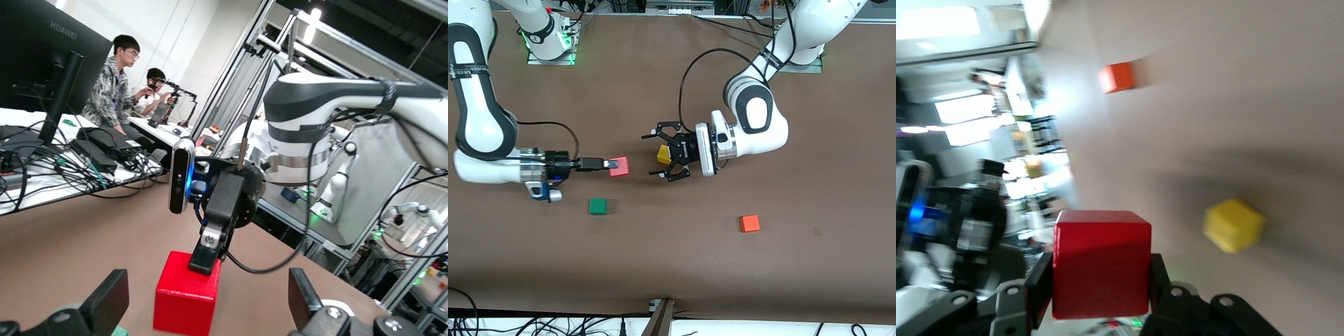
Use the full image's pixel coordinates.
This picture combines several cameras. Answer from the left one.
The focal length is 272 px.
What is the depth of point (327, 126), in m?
0.44
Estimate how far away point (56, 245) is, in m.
0.56
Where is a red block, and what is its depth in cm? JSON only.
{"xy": [186, 298], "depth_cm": 28.1}
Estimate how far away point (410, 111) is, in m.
0.44
